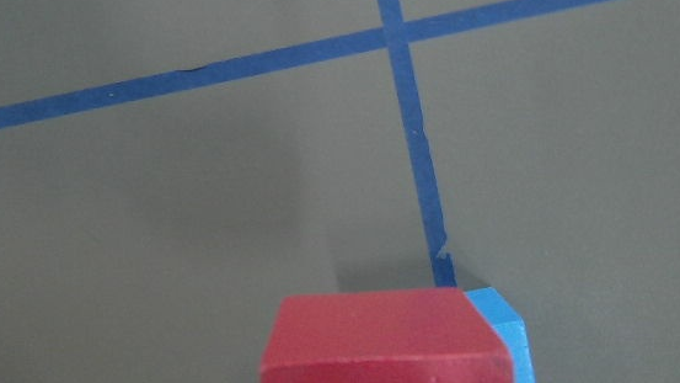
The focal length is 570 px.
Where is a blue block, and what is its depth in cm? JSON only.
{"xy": [507, 323], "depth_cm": 22.0}
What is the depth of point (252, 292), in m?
0.269
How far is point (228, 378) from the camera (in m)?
0.269
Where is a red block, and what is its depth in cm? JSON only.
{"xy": [381, 361], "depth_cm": 11.9}
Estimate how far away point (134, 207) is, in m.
0.269
